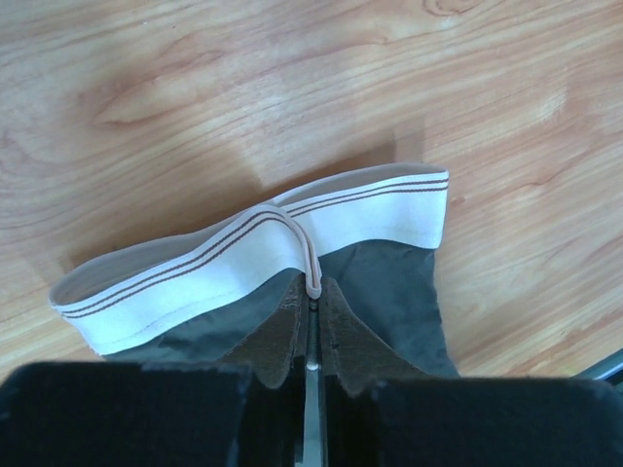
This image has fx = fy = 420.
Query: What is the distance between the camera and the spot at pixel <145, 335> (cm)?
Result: 18.0 centimeters
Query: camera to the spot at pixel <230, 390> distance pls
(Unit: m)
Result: 0.033 meters
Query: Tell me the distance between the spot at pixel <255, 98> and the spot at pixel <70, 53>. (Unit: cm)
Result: 5.9 centimeters
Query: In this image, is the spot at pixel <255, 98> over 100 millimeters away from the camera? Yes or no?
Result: yes
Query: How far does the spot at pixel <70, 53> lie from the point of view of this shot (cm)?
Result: 12.7 centimeters
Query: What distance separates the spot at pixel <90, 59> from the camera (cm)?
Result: 13.0 centimeters
